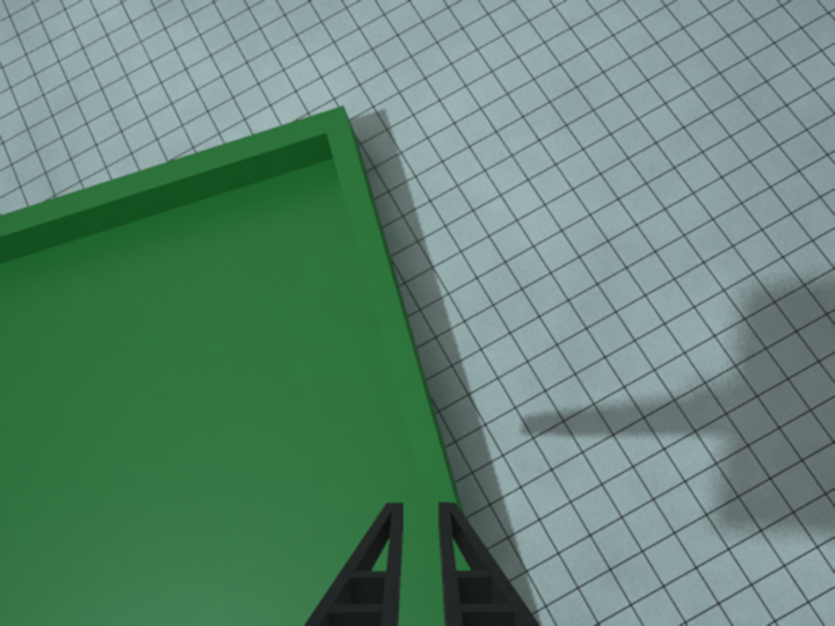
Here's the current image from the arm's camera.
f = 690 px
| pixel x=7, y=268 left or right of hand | left |
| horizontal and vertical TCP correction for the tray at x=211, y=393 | 6cm left, then 1cm up |
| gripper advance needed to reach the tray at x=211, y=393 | 6cm |
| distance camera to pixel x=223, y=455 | 19cm |
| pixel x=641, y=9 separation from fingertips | 17cm |
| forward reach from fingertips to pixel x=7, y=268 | 9cm |
